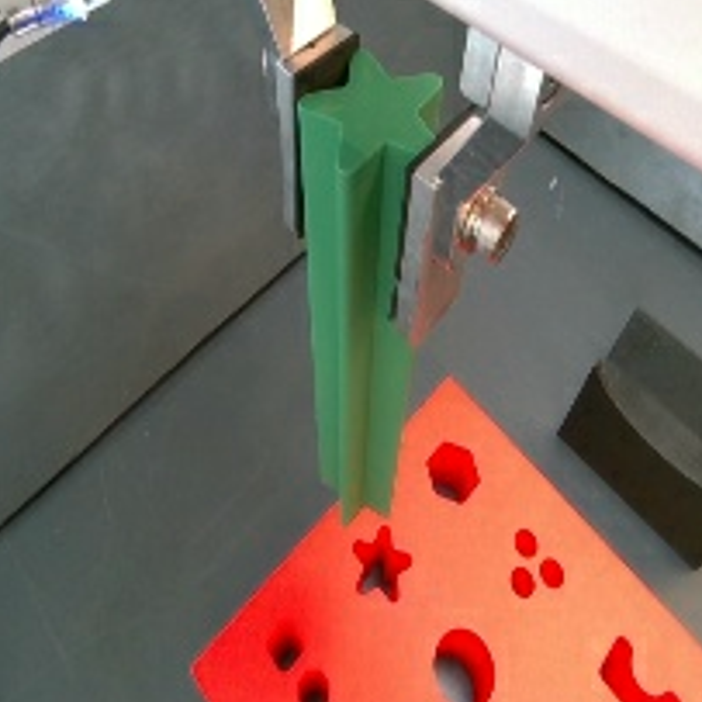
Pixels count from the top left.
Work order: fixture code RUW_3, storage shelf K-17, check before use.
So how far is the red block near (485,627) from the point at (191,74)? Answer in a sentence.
The point at (191,74) lies at a distance from the red block near (485,627) of about 382 mm.
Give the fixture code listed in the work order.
The fixture code listed is RUW_3.
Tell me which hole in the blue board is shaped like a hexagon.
The board is red-orange, not blue, and its hexagonal hole is the one nearest its top corner.
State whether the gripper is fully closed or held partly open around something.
Partly open, gripping an object
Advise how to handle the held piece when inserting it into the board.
Keep it upright and align its points
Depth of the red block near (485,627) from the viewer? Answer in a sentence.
As far as I can tell, the red block near (485,627) is 324 mm from the camera.
